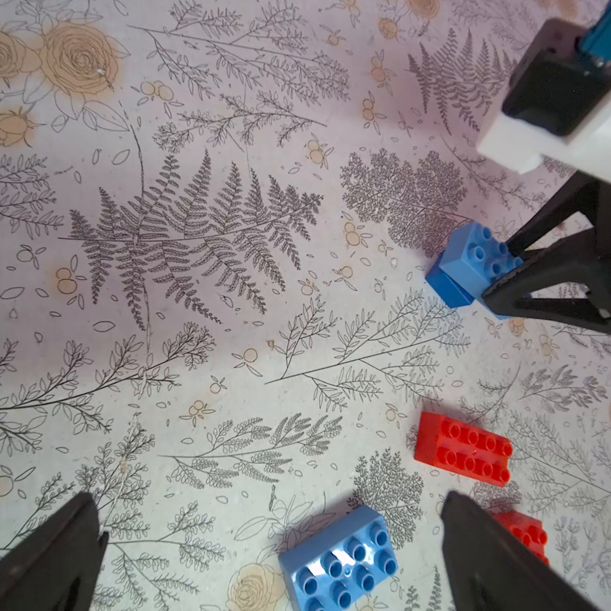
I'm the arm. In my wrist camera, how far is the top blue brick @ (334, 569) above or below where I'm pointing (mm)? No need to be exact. 123 mm down
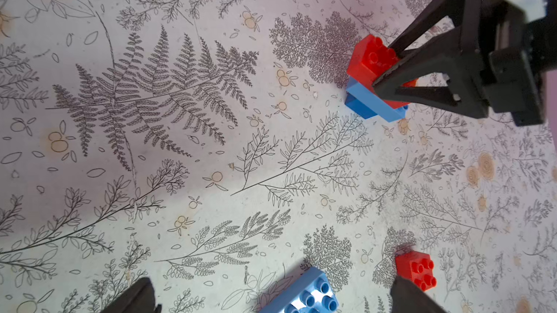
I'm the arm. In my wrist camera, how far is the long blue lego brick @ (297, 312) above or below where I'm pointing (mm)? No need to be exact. 108 mm down
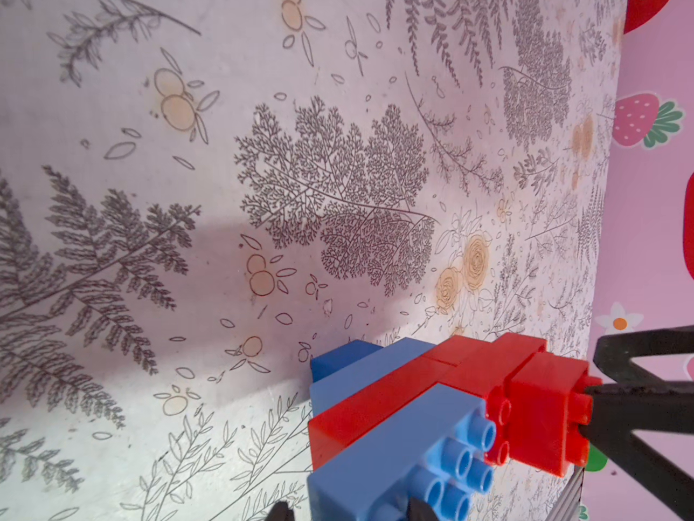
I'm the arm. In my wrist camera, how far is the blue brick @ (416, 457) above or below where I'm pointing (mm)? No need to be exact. 14 mm up
